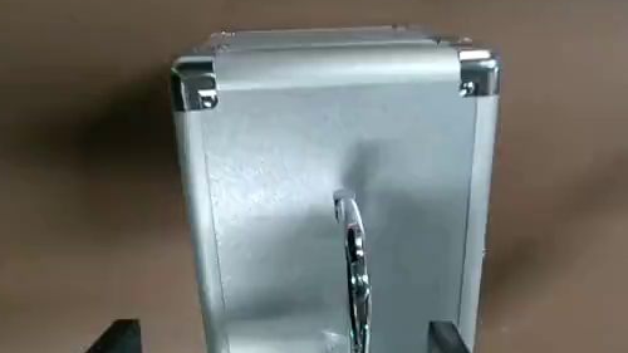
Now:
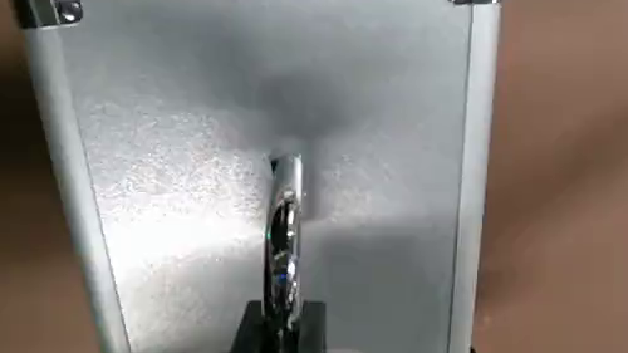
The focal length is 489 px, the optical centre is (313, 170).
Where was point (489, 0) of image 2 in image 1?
[489, 94]
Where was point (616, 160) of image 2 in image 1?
[625, 196]
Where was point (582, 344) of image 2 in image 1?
out of view
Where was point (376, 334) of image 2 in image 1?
[403, 327]
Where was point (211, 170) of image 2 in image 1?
[293, 203]
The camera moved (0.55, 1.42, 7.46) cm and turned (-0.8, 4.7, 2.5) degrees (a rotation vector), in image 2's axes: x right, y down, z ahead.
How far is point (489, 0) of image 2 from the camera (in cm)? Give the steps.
Same point in image 1: (489, 94)
Lens distortion: small
With the camera's turn undone = (489, 94) rotated by (0.8, -4.7, -2.5) degrees = (442, 82)
Shift in y = 82 - 0 = 82 px
Pixels from centre = 82 - 170 = -88 px
Depth = (focal length × move down - pixels from centre × move ahead) / shift = (489 × 1.42 - (-88) × 7.46) / 82 = (694.38 - (-656.48)) / 82 = 1350.86 / 82 = 16.5 cm
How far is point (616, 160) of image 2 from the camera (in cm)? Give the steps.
Same point in image 1: (625, 196)
Lens distortion: small
With the camera's turn undone = (625, 196) rotated by (0.8, -4.7, -2.5) degrees = (572, 176)
Shift in x = 572 - 616 = -44 px
Pixels from centre = 572 - 313 = 259 px
Depth = (focal length × move right - pixels from centre × move ahead) / shift = (489 × 0.55 - 259 × 7.46) / (-44) = (268.95 - 1932.14) / (-44) = -1663.19 / (-44) = 37.8 cm
